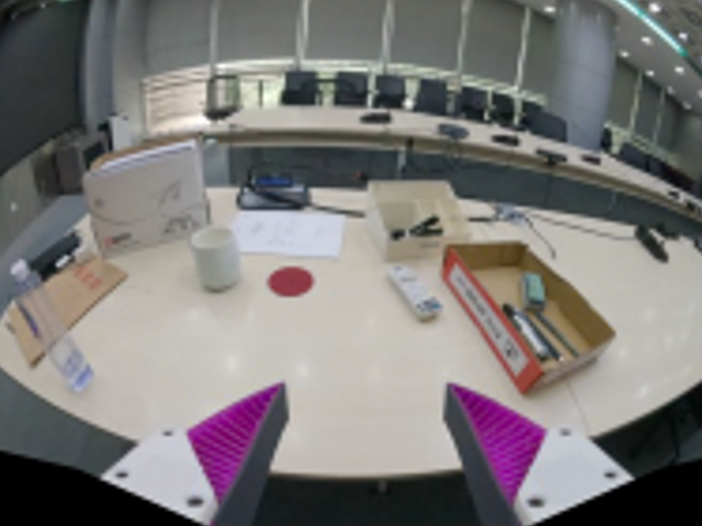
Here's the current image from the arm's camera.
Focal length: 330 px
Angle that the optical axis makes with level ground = 35°
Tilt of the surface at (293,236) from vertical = 89°
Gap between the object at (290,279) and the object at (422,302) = 5.8 inches
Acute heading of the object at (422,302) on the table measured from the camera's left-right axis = 67°
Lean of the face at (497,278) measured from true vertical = 88°
